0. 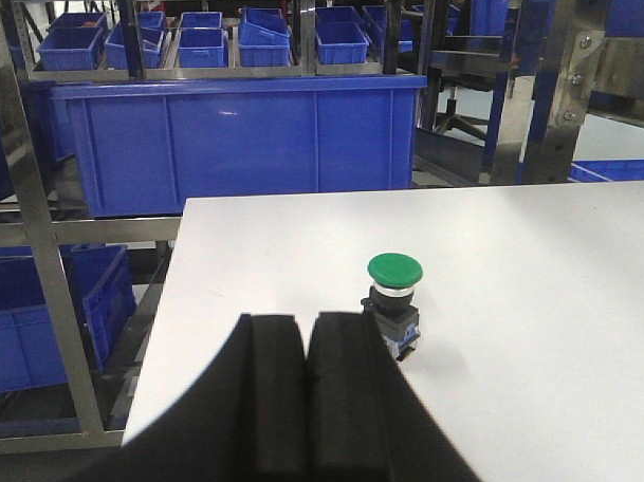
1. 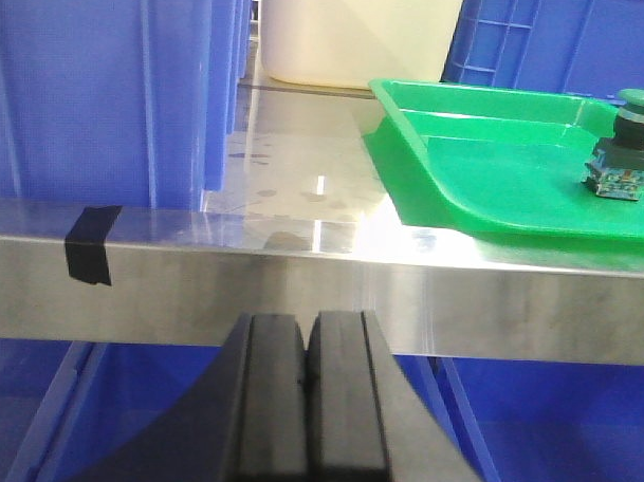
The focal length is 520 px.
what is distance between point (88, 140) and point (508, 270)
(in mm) Close to 212 millimetres.
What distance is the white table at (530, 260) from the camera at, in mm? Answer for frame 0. It's about 503 millimetres away.
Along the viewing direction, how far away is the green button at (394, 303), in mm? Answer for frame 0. Roughly 359 millimetres from the viewpoint.
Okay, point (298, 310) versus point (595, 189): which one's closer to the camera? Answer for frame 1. Looks like point (298, 310).
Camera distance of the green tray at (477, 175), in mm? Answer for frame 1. It's 412 millimetres away.
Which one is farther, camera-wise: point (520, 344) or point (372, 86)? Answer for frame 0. I think point (372, 86).
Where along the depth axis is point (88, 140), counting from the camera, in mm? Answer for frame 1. Somewhere near 250 millimetres.
